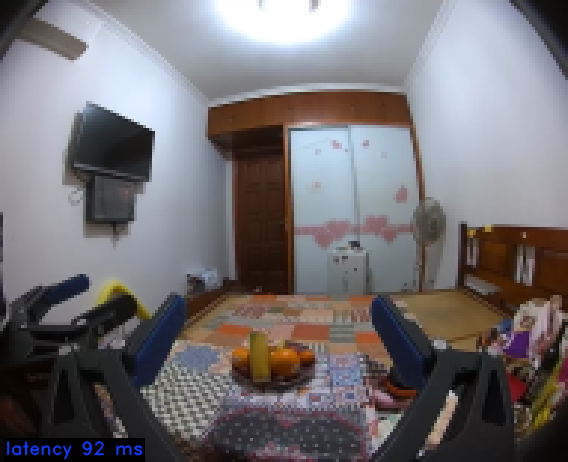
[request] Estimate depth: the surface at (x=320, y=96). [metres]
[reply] 2.19 m
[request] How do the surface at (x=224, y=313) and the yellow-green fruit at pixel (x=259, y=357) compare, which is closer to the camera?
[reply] the yellow-green fruit at pixel (x=259, y=357)
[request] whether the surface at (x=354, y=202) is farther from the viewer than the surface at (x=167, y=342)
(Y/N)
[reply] Y
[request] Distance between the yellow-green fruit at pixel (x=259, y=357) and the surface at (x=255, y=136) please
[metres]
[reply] 2.72 m
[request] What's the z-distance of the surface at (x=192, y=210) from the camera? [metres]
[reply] 2.27 m
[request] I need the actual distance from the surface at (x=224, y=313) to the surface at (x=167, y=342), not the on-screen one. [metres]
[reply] 1.26 m
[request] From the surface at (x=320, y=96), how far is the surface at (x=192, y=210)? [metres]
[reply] 1.98 m
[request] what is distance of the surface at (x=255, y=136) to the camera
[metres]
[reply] 2.63 m
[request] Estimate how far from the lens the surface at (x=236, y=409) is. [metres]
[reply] 0.30 m
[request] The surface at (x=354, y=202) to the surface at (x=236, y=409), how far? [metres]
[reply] 2.21 m
